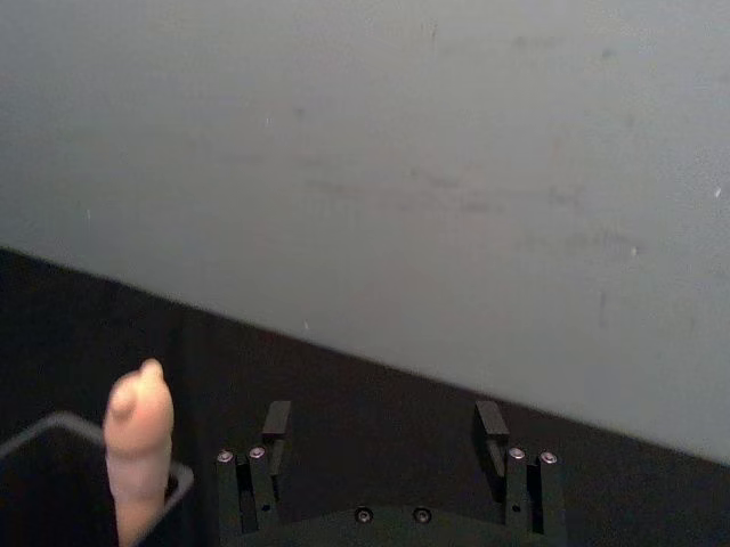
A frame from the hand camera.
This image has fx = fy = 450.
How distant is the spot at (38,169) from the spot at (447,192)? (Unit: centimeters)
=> approx. 47.5 centimeters
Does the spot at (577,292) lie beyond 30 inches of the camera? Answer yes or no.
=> no
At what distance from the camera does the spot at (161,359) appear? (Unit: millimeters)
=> approx. 399 millimeters
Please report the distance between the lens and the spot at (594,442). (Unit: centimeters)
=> approx. 35.1 centimeters
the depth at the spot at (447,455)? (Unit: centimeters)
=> approx. 33.3 centimeters
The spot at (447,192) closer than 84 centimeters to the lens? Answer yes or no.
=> yes
